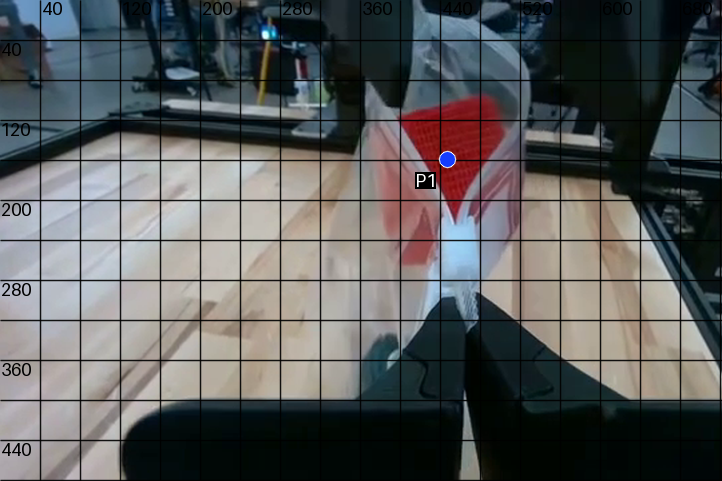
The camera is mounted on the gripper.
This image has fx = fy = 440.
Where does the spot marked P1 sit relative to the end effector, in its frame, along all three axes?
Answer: 0.1 centimeters left; 3.5 centimeters up; 3.3 centimeters forward
